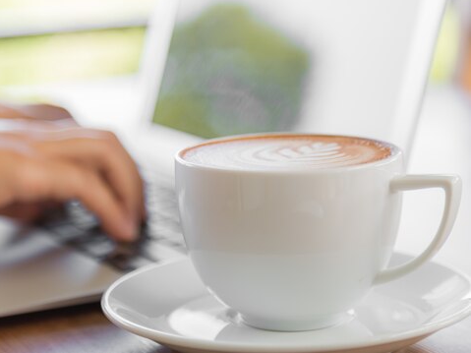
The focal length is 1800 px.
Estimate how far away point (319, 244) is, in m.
0.721
